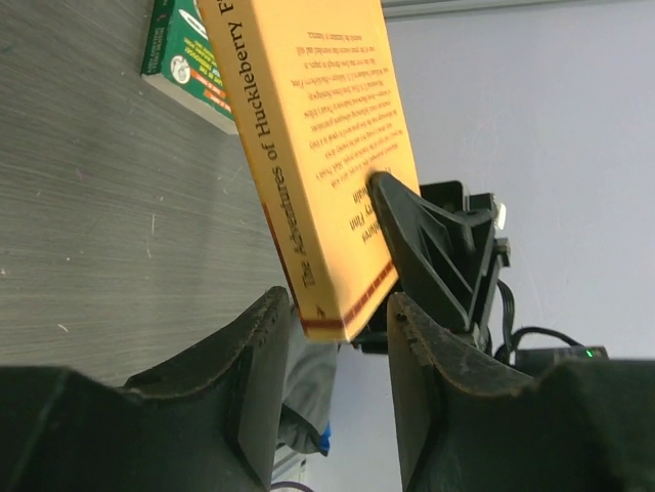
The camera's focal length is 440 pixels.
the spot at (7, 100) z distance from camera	0.282 meters
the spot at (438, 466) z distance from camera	0.070 meters
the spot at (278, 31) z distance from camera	0.131 meters
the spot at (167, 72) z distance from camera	0.371 meters
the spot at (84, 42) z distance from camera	0.326 meters
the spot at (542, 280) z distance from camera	0.639 meters
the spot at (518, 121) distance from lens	0.678 meters
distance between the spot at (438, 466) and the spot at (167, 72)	0.382 meters
